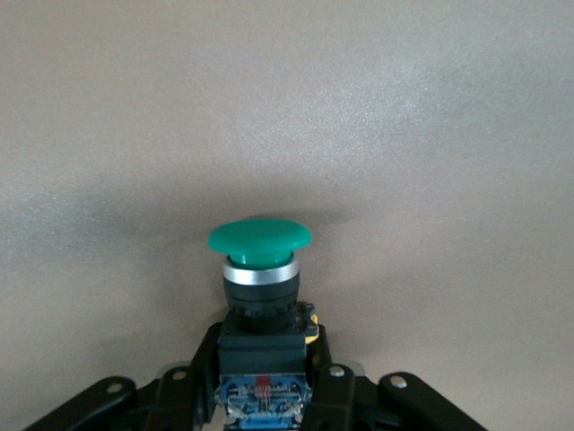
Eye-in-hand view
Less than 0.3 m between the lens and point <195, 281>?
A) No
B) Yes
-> B) Yes
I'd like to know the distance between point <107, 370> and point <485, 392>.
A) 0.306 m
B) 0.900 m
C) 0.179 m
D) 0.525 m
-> C) 0.179 m
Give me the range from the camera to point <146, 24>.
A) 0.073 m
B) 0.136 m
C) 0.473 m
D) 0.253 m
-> B) 0.136 m
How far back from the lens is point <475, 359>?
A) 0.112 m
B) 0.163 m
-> B) 0.163 m
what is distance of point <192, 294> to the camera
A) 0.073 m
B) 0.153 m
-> B) 0.153 m
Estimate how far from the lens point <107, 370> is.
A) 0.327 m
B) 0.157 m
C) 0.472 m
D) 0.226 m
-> B) 0.157 m
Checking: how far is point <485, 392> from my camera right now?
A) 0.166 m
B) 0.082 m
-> A) 0.166 m
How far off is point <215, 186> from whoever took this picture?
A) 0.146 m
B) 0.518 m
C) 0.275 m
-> A) 0.146 m
